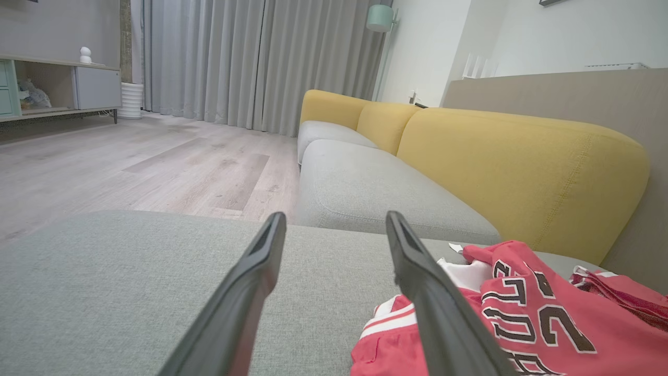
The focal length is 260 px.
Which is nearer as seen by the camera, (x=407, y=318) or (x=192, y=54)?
(x=407, y=318)

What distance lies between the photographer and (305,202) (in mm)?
762

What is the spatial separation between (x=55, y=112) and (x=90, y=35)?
1.096 metres

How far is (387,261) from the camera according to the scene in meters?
0.357

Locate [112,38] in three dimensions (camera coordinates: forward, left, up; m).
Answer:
(2.431, 2.218, 1.613)

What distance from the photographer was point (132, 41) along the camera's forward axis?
102.92 inches

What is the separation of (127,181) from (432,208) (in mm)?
1445

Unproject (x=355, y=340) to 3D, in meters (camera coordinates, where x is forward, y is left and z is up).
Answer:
(0.226, -0.020, -0.126)

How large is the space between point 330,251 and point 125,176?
1.473 m

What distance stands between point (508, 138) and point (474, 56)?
1231 mm

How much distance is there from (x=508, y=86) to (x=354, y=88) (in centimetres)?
250.6

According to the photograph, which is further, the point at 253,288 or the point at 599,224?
the point at 599,224

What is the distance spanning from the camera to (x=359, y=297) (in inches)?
10.89

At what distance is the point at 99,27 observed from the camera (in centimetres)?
226.3

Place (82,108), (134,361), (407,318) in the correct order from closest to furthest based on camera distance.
(134,361)
(407,318)
(82,108)

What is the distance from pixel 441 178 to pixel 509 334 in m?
0.993

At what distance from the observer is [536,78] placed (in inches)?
42.40

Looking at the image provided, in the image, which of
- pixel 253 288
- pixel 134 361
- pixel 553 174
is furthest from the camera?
pixel 553 174

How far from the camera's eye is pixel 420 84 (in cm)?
213.4

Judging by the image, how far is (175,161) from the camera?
5.503 ft

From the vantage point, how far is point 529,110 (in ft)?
3.586

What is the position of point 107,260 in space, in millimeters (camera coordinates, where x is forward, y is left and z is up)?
(268, 245, -67)

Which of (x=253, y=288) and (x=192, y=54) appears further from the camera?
(x=192, y=54)
